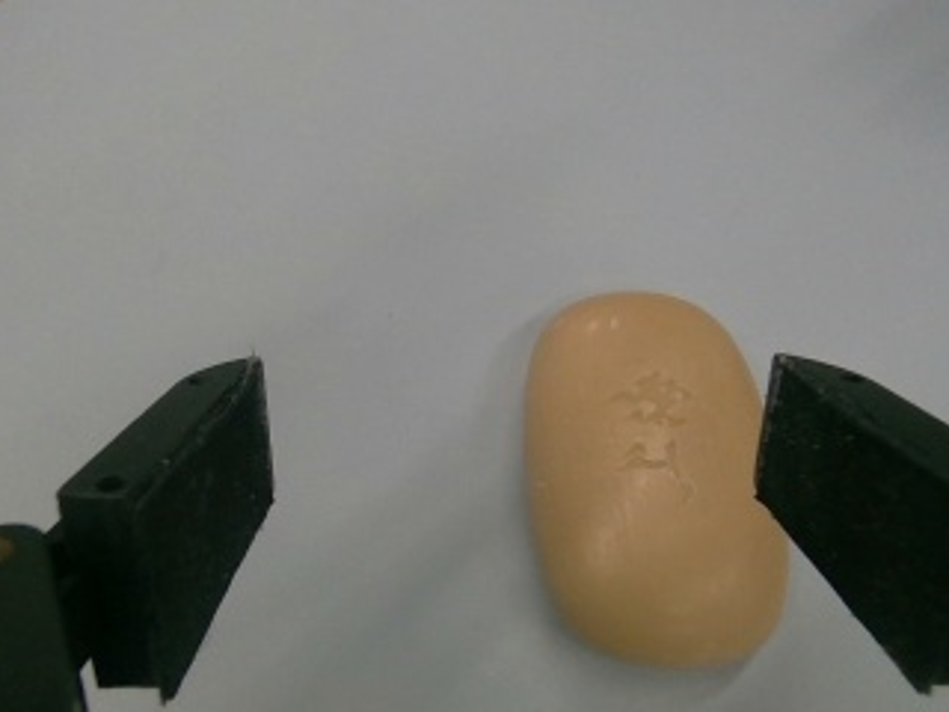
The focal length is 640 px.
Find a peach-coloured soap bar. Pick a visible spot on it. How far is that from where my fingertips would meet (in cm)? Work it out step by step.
Where the fingertips would meet: at (506, 393), depth ≈ 11.2 cm
Peach-coloured soap bar: at (662, 547), depth ≈ 13.5 cm
Ahead = object depth − fingertip depth = 13.5 − 11.2 = 2.3 cm
Right of the fingertips ≈ 3.5 cm
Down from the fingertips ≈ 3.4 cm
Total distance = √(ahead² + right² + down²) = √(2.3² + 3.5² + 3.4²) = 5.4 cm
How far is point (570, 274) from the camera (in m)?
0.199
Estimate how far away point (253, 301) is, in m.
0.201
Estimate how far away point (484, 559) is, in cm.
15.7
